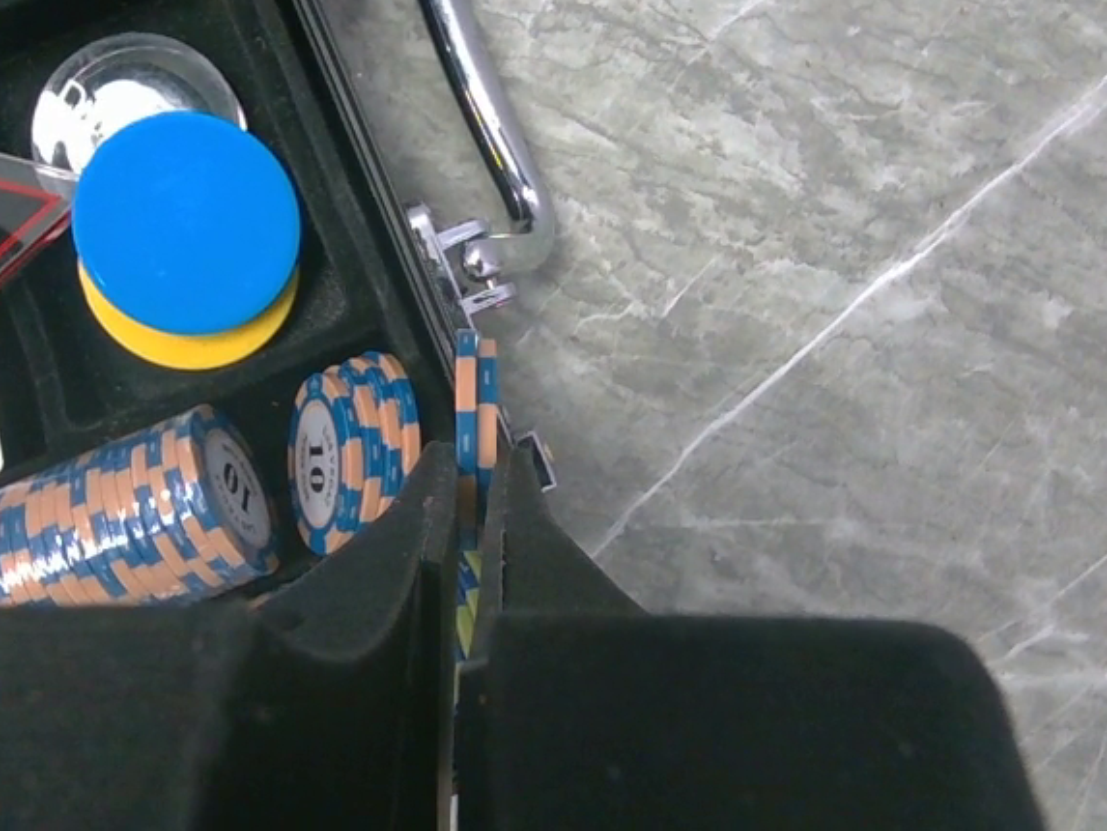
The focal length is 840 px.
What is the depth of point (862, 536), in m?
0.22
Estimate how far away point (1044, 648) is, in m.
0.22
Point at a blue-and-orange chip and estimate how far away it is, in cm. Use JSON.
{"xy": [474, 387], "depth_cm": 13.8}
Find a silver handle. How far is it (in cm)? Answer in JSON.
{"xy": [470, 78], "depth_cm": 20.3}
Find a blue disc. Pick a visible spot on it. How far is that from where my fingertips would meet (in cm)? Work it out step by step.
Where the fingertips would meet: at (479, 469), depth ≈ 14.9 cm
Blue disc: at (186, 223), depth ≈ 18.6 cm
Ahead = object depth − fingertip depth = 18.6 − 14.9 = 3.7 cm
Right of the fingertips ≈ -6.7 cm
Down from the fingertips ≈ -5.0 cm
Total distance = √(ahead² + right² + down²) = √(3.7² + (-6.7)² + (-5.0)²) = 9.1 cm
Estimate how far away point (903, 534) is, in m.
0.22
